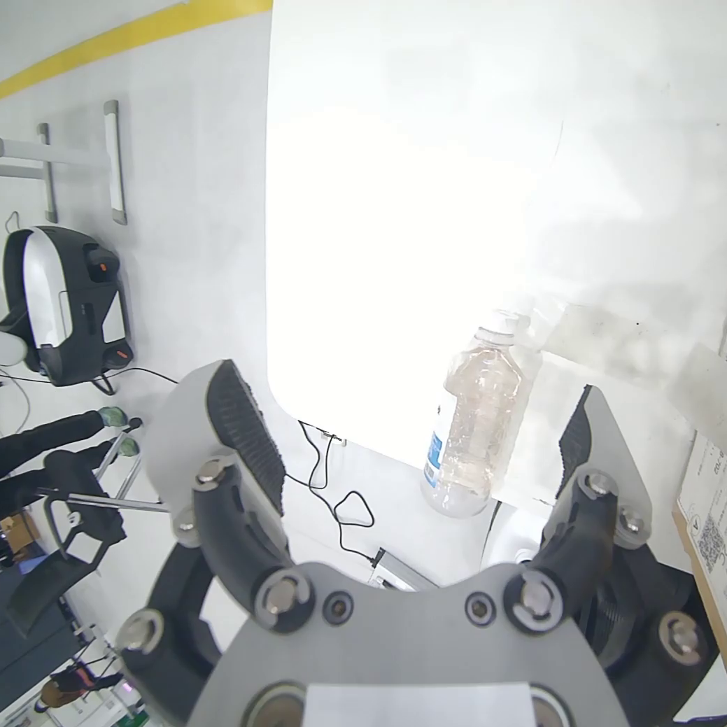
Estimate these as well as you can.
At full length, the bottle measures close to eighteen centimetres.
